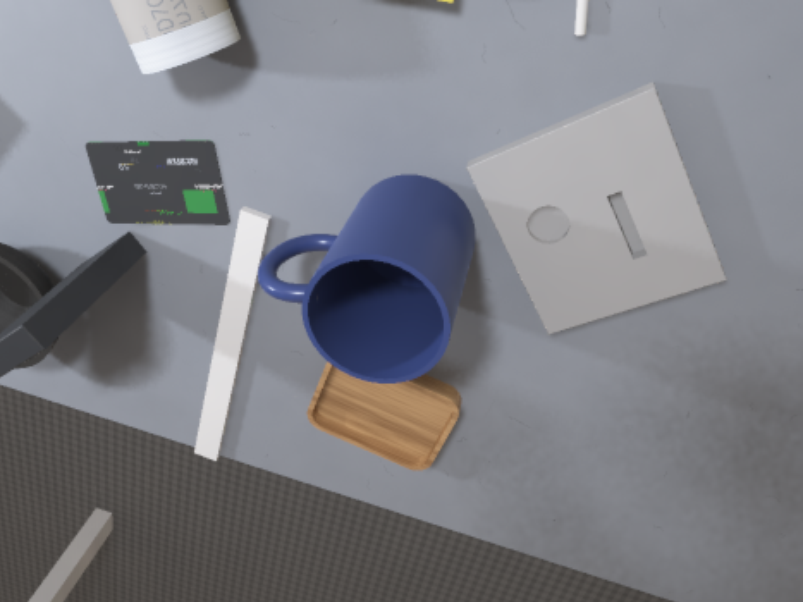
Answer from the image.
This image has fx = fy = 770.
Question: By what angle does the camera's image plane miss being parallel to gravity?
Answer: 57°.

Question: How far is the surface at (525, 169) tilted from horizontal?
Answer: 0°.

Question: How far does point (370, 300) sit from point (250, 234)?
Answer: 8.8 cm.

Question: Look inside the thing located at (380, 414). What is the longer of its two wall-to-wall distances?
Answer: 8.5 cm.

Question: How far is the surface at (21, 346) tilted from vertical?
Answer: 90°.

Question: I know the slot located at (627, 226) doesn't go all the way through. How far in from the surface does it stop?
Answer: 0.8 cm.

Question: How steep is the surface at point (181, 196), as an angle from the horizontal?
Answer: 0°.

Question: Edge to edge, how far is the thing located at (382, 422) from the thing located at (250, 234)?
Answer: 5.6 cm.

